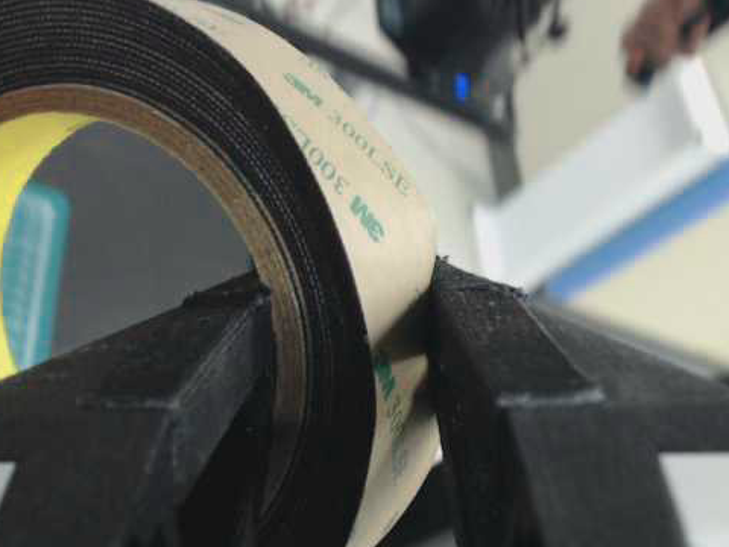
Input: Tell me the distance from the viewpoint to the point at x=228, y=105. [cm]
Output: 12.7
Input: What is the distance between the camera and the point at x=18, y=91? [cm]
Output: 14.1
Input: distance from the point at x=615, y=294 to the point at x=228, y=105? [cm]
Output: 189.0
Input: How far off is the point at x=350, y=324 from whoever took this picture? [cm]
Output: 12.7
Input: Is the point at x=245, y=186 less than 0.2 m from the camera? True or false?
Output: true
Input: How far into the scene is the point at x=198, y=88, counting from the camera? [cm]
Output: 12.8
